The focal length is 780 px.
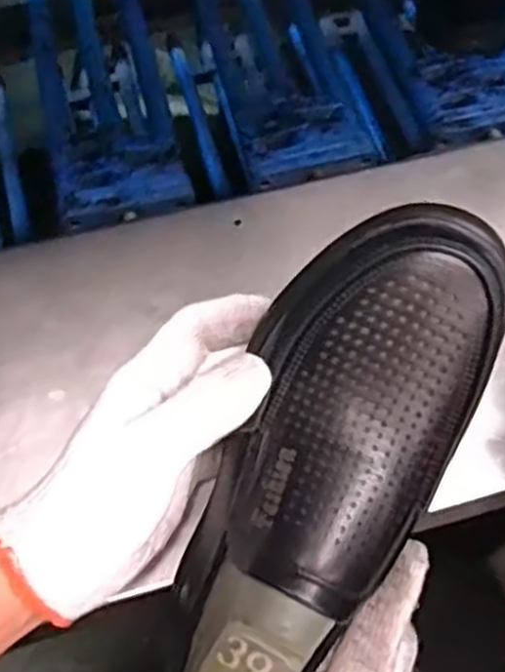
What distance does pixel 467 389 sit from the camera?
30.6 cm

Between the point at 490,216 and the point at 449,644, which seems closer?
the point at 490,216

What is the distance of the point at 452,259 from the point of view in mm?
301

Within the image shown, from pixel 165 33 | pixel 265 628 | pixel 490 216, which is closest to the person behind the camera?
pixel 265 628

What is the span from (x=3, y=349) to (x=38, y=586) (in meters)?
0.19

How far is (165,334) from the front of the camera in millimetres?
363

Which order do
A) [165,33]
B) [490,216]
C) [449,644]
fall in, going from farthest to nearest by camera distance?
1. [165,33]
2. [449,644]
3. [490,216]

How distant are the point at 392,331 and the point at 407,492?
64mm

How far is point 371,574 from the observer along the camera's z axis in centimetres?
30.9

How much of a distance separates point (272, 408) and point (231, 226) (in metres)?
0.21

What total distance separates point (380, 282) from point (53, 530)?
165mm

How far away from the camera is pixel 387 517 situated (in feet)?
1.01

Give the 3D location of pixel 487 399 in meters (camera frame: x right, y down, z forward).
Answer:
(0.140, 0.037, 0.464)

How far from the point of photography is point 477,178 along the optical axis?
0.51 metres

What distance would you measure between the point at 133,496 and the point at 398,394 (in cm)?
11.6

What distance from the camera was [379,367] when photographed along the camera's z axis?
30.9cm

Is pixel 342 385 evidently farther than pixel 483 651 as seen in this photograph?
No

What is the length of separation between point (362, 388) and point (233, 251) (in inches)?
8.35

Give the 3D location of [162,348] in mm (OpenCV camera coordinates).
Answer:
(-41, 6, 357)

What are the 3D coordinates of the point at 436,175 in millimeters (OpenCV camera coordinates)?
(124, -109, 518)

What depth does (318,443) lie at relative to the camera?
31.1 centimetres

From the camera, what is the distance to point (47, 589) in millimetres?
320

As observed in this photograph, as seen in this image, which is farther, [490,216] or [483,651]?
[483,651]
